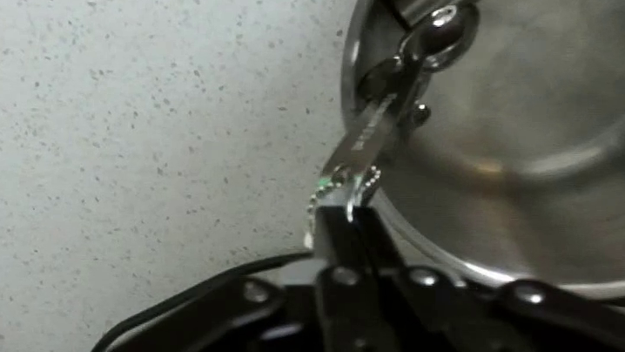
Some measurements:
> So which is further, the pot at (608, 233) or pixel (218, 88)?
I think pixel (218, 88).
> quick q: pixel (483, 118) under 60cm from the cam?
Yes.
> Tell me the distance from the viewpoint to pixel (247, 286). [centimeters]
That's 12.1cm.
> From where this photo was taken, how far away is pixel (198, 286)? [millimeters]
About 376mm.
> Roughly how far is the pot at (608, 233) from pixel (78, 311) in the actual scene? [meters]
It comes to 0.310m.
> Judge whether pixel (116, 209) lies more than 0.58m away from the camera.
No.
